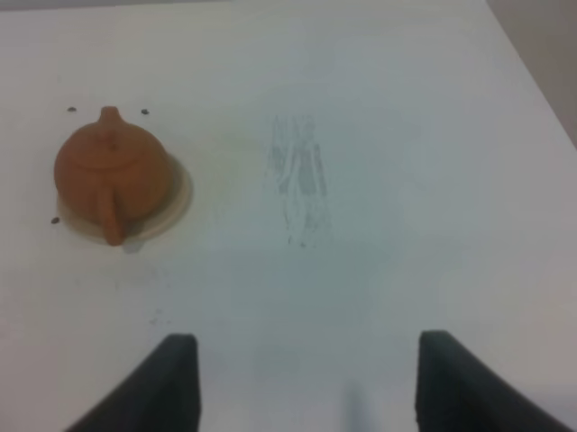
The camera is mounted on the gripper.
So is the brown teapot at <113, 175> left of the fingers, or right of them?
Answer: left
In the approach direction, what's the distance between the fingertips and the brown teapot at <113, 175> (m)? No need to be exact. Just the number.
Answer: 0.30
